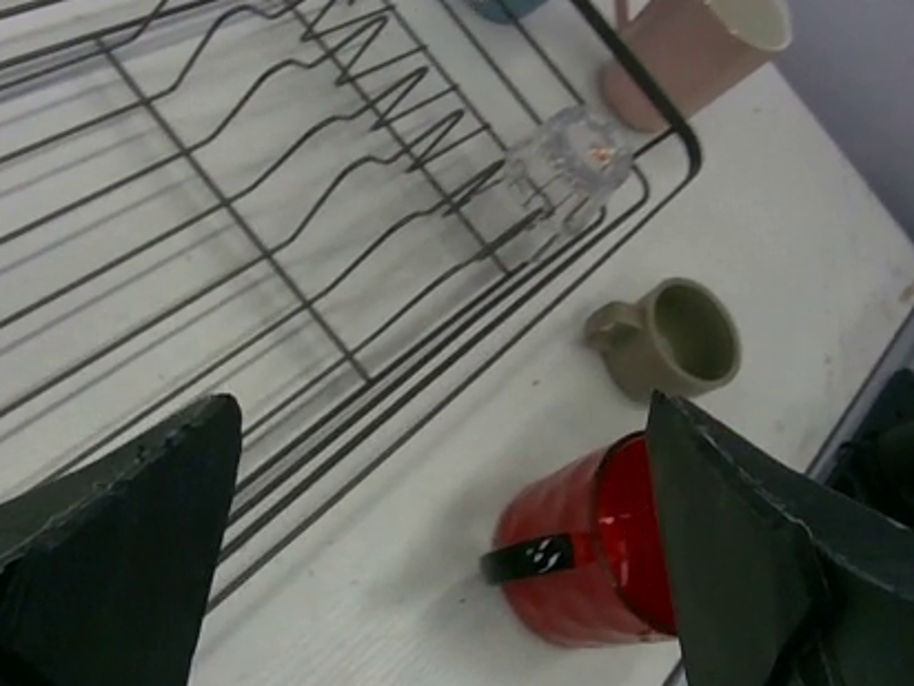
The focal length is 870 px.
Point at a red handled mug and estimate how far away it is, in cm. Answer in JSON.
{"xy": [573, 560], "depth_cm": 35.0}
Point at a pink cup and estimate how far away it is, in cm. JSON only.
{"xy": [717, 18], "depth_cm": 52.6}
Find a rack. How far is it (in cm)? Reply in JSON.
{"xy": [129, 185], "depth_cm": 40.2}
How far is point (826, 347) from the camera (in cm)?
62.9
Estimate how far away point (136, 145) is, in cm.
41.3
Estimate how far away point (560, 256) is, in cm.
51.5
